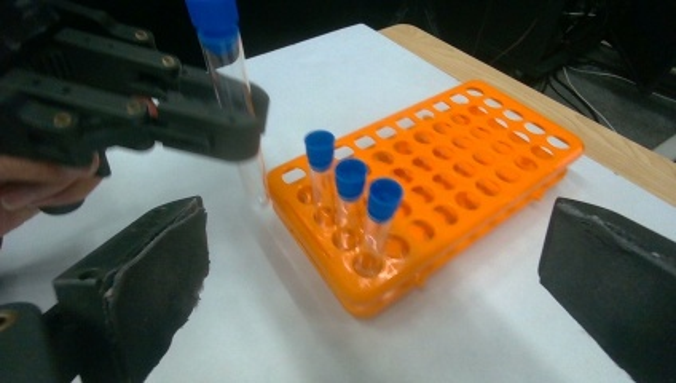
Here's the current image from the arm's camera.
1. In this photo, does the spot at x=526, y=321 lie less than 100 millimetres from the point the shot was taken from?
no
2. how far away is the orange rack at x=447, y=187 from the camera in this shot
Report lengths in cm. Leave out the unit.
25.9
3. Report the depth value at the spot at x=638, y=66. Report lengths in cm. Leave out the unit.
137.4
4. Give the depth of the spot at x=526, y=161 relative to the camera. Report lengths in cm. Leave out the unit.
27.6
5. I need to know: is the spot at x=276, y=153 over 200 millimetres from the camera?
yes
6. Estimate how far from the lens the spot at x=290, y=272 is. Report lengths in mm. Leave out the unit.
262
